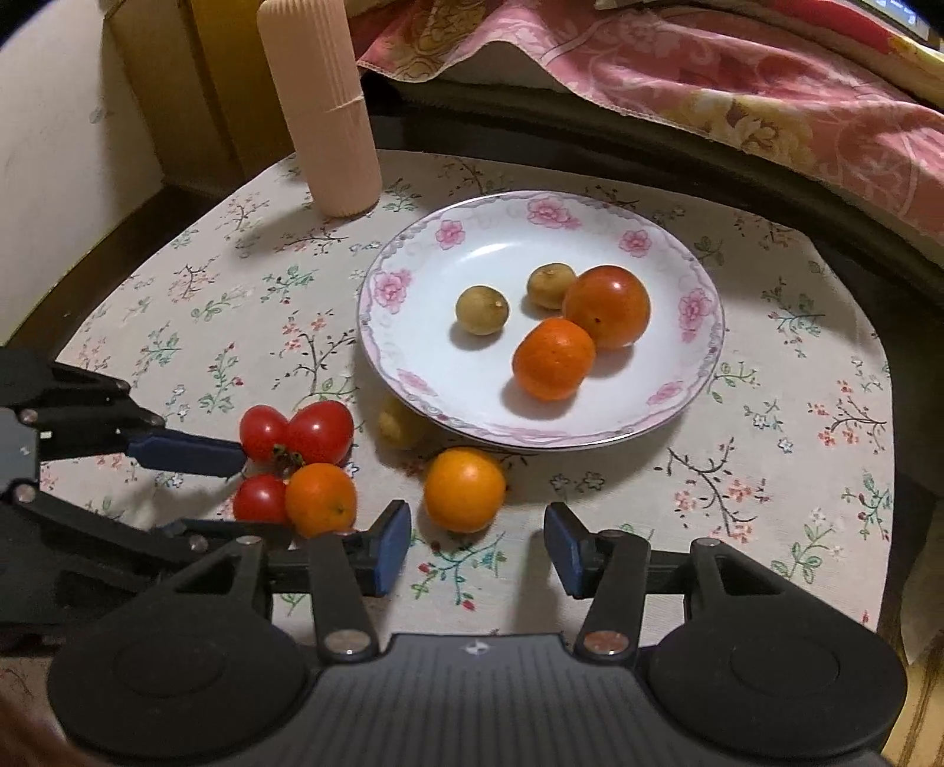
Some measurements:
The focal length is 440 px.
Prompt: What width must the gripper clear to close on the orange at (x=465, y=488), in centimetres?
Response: 3.2 centimetres.

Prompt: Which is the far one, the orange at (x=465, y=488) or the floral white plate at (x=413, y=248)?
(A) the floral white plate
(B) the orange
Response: (A) the floral white plate

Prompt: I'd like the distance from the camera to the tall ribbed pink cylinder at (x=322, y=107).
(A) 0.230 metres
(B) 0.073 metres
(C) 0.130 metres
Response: (A) 0.230 metres

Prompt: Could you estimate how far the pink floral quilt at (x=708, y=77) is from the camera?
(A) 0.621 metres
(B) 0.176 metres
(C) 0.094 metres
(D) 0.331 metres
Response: (B) 0.176 metres

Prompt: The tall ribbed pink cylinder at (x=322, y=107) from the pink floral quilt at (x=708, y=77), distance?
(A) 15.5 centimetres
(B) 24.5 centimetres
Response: (B) 24.5 centimetres

